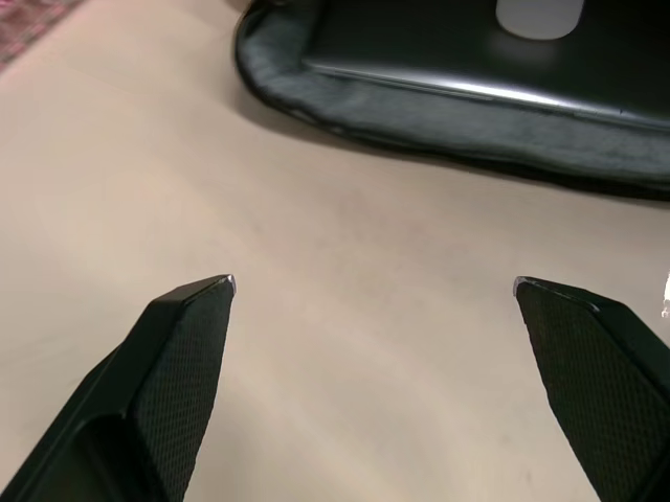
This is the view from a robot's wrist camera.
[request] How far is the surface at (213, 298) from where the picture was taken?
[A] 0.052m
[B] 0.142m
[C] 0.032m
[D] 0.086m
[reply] [D] 0.086m
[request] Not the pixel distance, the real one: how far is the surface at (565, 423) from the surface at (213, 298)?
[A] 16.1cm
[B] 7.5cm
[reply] [B] 7.5cm
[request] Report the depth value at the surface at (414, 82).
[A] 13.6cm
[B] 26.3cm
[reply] [B] 26.3cm
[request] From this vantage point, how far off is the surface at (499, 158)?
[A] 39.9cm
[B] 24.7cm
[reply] [B] 24.7cm
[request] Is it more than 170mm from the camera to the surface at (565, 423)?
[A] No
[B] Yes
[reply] [A] No
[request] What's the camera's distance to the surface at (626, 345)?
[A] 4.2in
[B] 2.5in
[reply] [B] 2.5in
